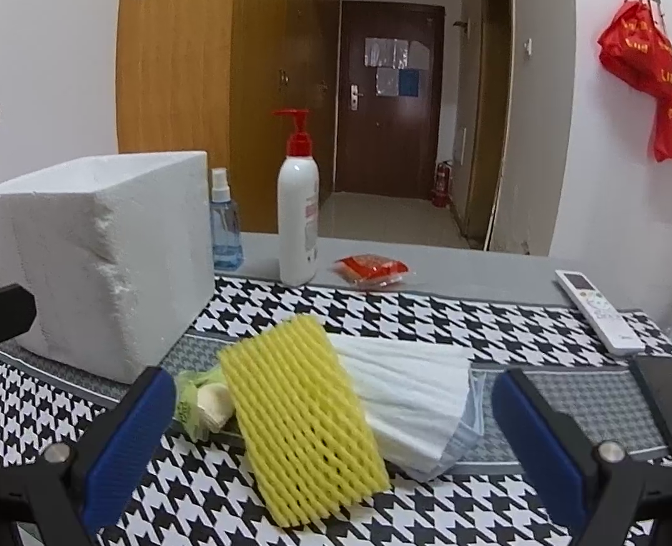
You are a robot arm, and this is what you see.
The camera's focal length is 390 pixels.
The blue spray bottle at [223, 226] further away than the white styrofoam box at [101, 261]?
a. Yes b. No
a
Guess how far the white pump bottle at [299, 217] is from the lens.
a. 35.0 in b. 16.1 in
b
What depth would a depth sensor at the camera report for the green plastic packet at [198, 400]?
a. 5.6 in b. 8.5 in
b
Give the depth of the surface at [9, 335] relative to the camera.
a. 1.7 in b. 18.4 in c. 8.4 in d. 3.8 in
d
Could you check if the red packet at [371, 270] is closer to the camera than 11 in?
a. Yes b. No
b
